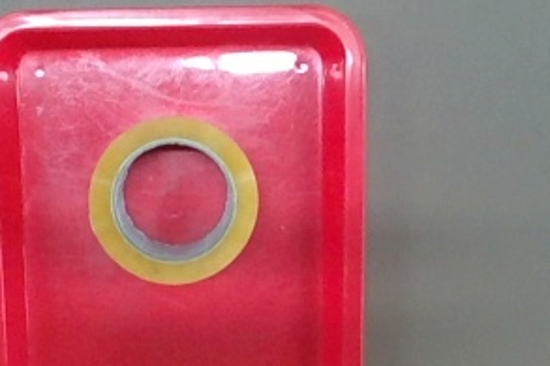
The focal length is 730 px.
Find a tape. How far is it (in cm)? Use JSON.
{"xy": [166, 263], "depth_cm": 48.2}
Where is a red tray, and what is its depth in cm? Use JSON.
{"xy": [173, 151], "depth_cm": 52.3}
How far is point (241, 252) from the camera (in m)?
0.53
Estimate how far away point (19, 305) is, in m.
0.53
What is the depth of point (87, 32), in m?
0.49
